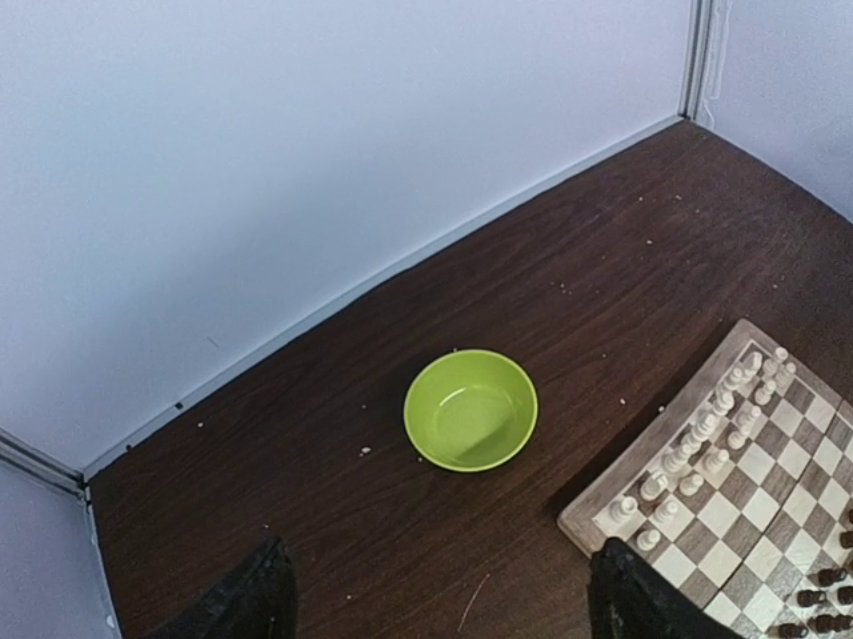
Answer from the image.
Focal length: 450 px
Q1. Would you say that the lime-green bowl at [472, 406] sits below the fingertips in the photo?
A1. no

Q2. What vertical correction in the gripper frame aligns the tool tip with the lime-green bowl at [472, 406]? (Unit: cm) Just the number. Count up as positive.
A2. -14.6

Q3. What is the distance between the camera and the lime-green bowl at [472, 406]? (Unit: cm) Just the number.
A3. 41.3

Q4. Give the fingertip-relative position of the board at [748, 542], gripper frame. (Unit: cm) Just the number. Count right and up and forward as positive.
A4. 25.1, -18.6, 12.4

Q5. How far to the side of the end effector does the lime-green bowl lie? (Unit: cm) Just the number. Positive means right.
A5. 2.7

